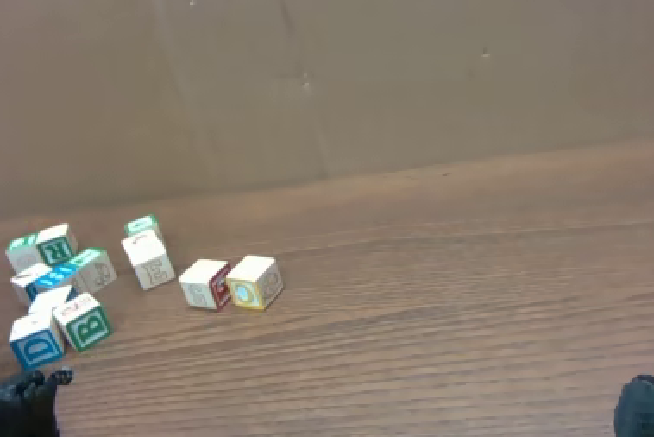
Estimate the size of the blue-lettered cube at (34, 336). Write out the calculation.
Physical span ≈ 4.0 cm
Endpoints: (27, 315), (43, 362)
Apparent span = sqrt((43 - 27)^2 + (362 - 315)^2) = 50 px
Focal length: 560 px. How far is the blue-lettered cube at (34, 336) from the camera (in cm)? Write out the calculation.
Depth = focal length * physical span / apparent span = 560 * 4.0 / 50 = 44.8 cm
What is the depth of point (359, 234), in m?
0.522
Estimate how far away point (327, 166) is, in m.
0.652
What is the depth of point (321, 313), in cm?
42.4
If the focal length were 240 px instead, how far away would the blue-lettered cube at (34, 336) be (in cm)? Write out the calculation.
Depth = focal length * physical span / apparent span = 240 * 4.0 / 50 = 19.2 cm
